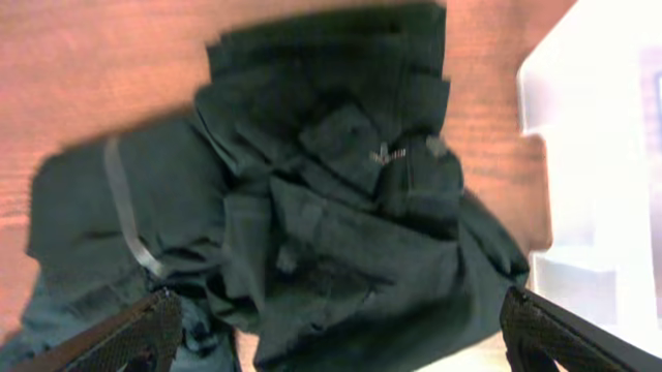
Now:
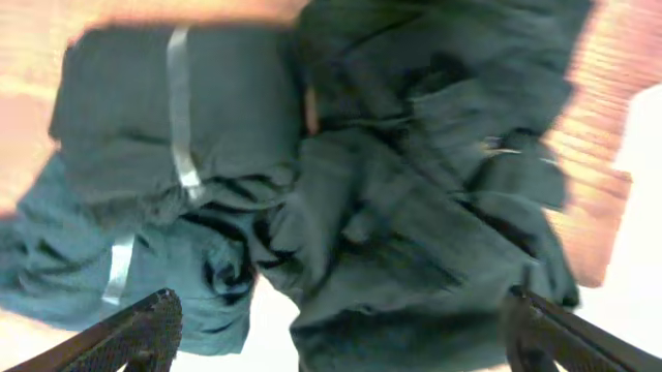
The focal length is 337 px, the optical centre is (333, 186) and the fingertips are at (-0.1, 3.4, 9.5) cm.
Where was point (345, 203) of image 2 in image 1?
[269, 241]
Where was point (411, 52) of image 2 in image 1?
[295, 98]
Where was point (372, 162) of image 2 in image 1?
[283, 200]
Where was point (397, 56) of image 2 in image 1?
[285, 105]
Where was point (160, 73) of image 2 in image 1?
[103, 178]
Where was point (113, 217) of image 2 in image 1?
[92, 308]
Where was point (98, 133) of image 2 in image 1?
[67, 241]
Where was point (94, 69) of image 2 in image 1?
[54, 188]
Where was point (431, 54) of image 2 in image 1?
[315, 93]
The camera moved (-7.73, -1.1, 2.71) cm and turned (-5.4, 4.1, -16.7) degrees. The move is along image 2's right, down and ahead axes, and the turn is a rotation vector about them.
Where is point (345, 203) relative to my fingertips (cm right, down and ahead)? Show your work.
Match in image 1: (269, 241)
Lens distortion: small
Without the rotation = (269, 241) rotated by (5.4, -4.1, 16.7) degrees = (236, 186)
Disparity in x = 236 − 345 = -109 px
Pixels from centre = 236 − 333 = -97 px
Depth = (focal length × move right − pixels from centre × move ahead) ÷ disparity = (337 × (-7.73) − (-97) × 2.71) ÷ (-109) = (-2605.01 − (-262.87)) ÷ (-109) = -2342.14 ÷ (-109) = 21.5 cm
Right of the camera = (x − centre x) × depth ÷ focal length = (345 − 333) × 21.5 ÷ 337 = 0.8 cm
Down from the camera = (y − centre y) × depth ÷ focal length = (203 − 186) × 21.5 ÷ 337 = 1.1 cm
Offset = (right, down, depth) − fingertips = (0.8, 1.1, 21.5) − (-0.1, 3.4, 9.5) = (0.9, -2.3, 12.0) cm
Between the fingers? no
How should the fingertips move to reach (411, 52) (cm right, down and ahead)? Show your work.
Match in image 1: (295, 98)
Lens distortion: small
Without the rotation = (295, 98) rotated by (5.4, -4.1, 16.7) degrees = (302, 52)
Disparity in x = 302 − 411 = -109 px
Pixels from centre = 302 − 333 = -31 px
Depth = (focal length × move right − pixels from centre × move ahead) ÷ disparity = (337 × (-7.73) − (-31) × 2.71) ÷ (-109) = (-2605.01 − (-84.01)) ÷ (-109) = -2521 ÷ (-109) = 23.1 cm
Right of the camera = (x − centre x) × depth ÷ focal length = (411 − 333) × 23.1 ÷ 337 = 5.3 cm
Down from the camera = (y − centre y) × depth ÷ focal length = (52 − 186) × 23.1 ÷ 337 = -9.2 cm
Offset = (right, down, depth) − fingertips = (5.3, -9.2, 23.1) − (-0.1, 3.4, 9.5) = (5.4, -12.6, 13.6) cm
Between the fingers? no
